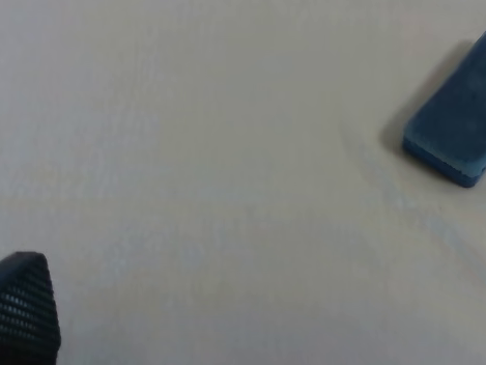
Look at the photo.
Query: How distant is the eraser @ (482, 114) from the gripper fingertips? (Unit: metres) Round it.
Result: 0.30 metres
